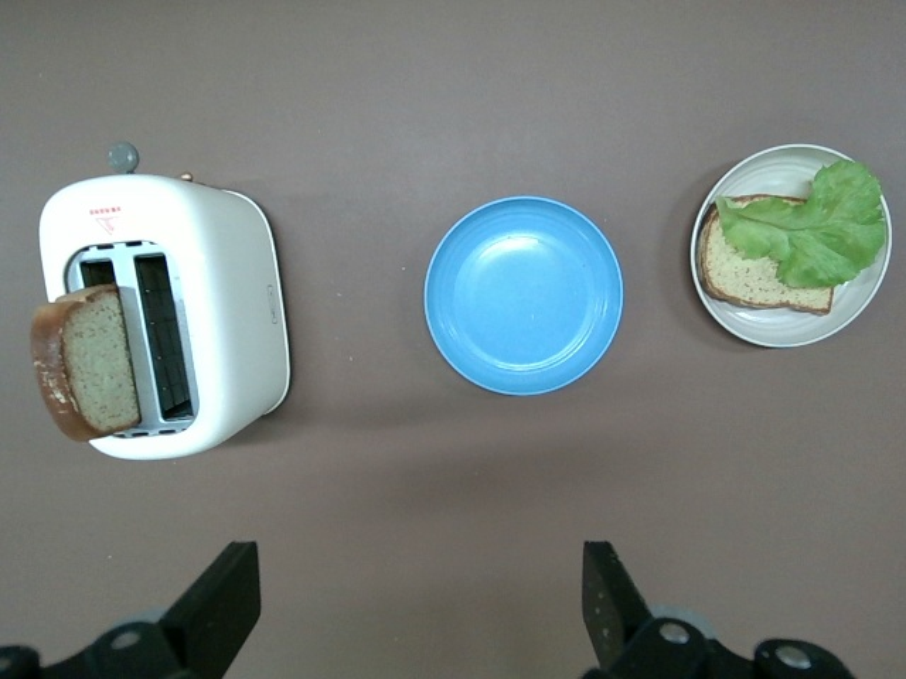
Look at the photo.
**Question:** Would you be wrong to say the toaster is in neither the centre nor the right of the picture?
**Answer:** no

**Question:** Mirror this picture across its horizontal midline: is the toaster now right or left of centre?
**Answer:** left

